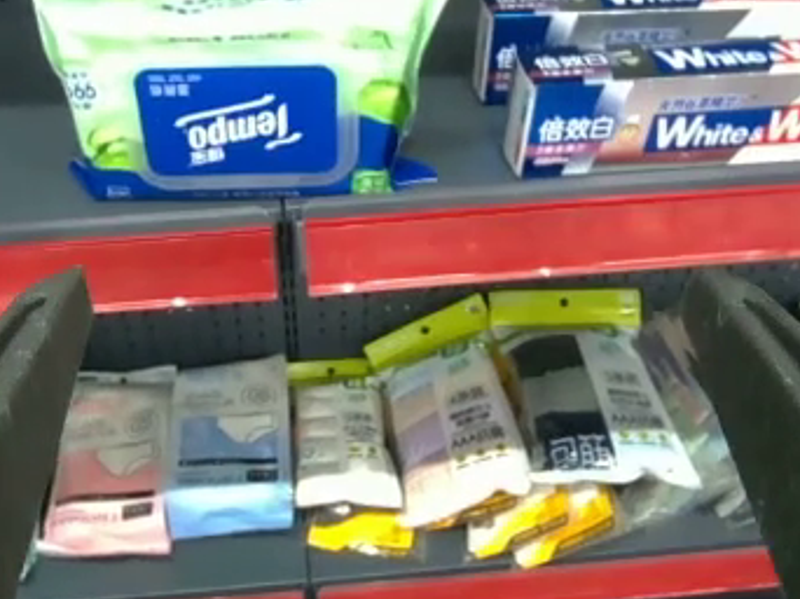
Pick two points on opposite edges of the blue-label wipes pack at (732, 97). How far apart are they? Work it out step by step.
Actual size ≈ 6.4 cm
Opposite edges: (729, 41), (736, 163)
Size in the image = √((736 − 729)² + (163 − 41)²) = 122 px
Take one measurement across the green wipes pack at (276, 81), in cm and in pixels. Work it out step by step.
Actual size ≈ 17.1 cm
Opposite edges: (61, 81), (415, 81)
Size in the image = 415 − 61 = 354 px
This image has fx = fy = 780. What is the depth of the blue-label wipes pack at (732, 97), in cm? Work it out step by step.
Distance from the camera = focal length × actual size / size in the image = 780 × 6.4 / 122 = 40.9 cm
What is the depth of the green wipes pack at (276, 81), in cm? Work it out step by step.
Distance from the camera = focal length × actual size / size in the image = 780 × 17.1 / 354 = 37.7 cm
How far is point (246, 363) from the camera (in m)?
0.835
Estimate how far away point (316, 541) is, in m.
0.728
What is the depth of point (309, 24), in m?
0.355
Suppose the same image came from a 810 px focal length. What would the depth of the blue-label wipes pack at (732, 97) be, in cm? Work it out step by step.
Distance from the camera = focal length × actual size / size in the image = 810 × 6.4 / 122 = 42.5 cm
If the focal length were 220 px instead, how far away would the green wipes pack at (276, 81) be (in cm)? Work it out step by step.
Distance from the camera = focal length × actual size / size in the image = 220 × 17.1 / 354 = 10.6 cm
